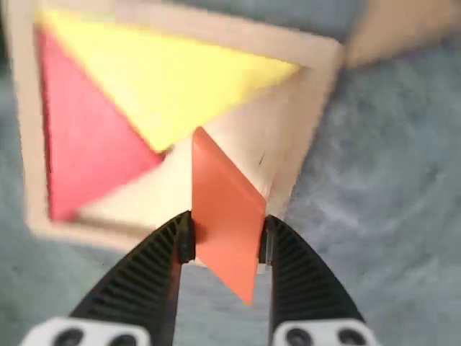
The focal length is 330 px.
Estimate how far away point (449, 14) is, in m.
0.117
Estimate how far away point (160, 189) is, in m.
0.165
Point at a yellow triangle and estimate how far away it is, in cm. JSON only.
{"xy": [166, 94], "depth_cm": 13.5}
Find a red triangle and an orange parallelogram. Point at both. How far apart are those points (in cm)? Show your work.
Red triangle: at (86, 151), depth ≈ 14.9 cm
Orange parallelogram: at (225, 209), depth ≈ 11.8 cm
Gap across the image ≈ 6.7 cm
Depth gap = 14.9 - 11.8 = 3.1 cm
Total distance = √(gap across the image² + depth gap²) = √(6.7² + 3.1²) = 7.4 cm
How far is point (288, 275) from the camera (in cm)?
9.4
